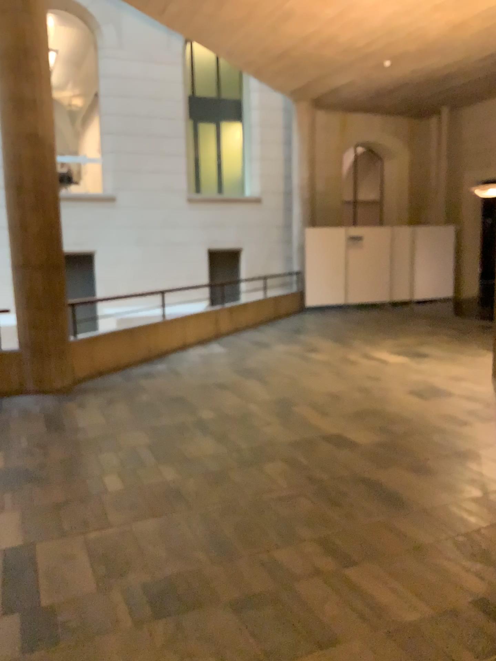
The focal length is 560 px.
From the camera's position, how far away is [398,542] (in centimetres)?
288

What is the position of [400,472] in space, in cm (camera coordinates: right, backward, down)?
(102, -376, 97)

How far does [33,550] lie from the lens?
2.91m

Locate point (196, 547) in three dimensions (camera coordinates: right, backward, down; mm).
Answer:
(-273, -2898, 1135)

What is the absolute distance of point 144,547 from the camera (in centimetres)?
291

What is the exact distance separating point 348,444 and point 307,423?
55 centimetres

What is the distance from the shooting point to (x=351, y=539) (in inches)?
115

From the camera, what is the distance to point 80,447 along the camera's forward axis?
4359mm

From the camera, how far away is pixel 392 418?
4824 millimetres

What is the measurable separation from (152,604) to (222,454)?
175 centimetres

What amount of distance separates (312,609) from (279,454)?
1.77 metres

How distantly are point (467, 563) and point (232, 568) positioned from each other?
1129 millimetres

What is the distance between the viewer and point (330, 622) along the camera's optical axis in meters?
2.30

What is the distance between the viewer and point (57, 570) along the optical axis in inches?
107

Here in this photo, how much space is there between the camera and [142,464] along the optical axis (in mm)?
3996

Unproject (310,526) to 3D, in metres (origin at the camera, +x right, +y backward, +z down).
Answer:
(0.34, -3.08, 1.09)
